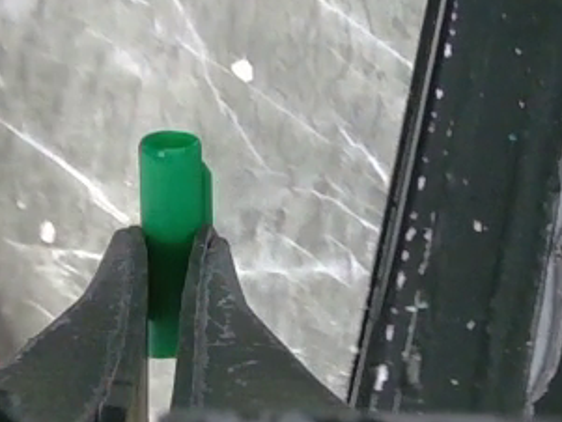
| the spot at pixel x=372, y=299 camera range | 34.2 cm |
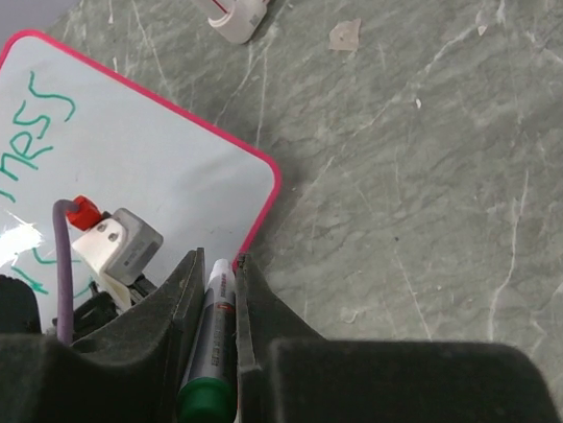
| the spot at pixel x=221, y=356 camera range | 9.0 cm |
